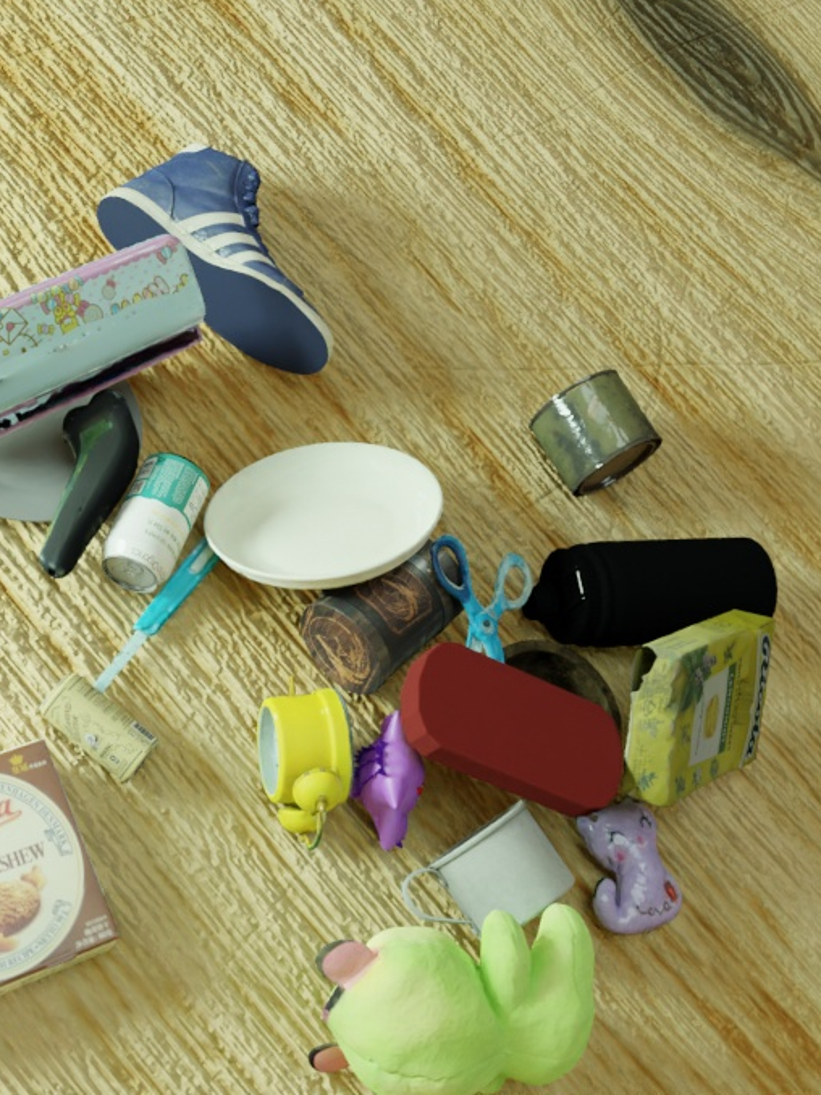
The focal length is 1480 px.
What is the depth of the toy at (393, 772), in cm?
105.9
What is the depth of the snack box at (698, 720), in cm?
112.2
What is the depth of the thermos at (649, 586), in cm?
121.0
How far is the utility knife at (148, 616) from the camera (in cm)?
109.9
